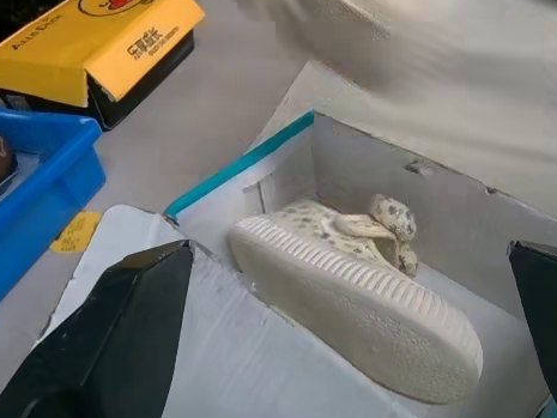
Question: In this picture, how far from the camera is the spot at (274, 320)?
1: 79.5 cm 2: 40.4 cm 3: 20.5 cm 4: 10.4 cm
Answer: 3

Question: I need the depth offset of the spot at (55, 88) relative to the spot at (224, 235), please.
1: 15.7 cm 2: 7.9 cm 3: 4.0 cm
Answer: 1

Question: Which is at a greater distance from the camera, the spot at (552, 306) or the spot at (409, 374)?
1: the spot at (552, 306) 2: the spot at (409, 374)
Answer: 2

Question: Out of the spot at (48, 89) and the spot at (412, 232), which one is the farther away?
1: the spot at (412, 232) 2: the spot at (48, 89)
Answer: 2

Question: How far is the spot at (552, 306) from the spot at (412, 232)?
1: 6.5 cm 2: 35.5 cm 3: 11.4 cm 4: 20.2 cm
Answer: 4

